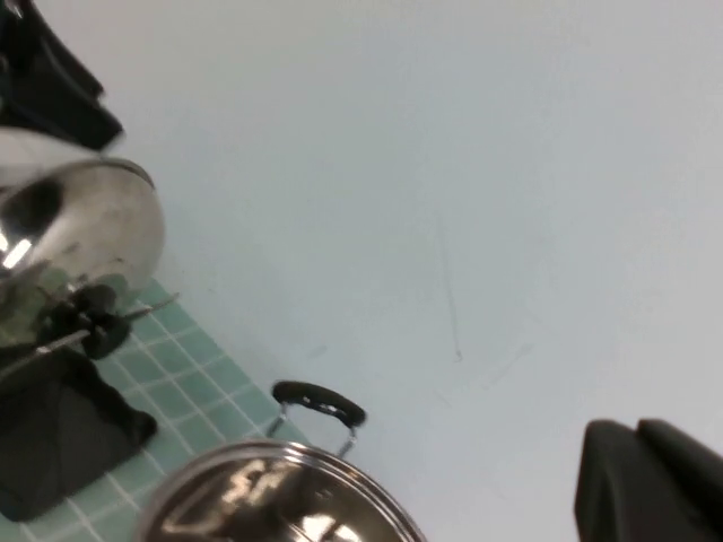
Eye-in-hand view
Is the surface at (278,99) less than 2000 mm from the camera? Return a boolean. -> true
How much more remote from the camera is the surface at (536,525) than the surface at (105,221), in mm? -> 134 mm
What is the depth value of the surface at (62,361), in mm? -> 620 mm
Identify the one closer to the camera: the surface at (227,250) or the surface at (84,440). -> the surface at (84,440)
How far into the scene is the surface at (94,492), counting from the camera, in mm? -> 541 mm
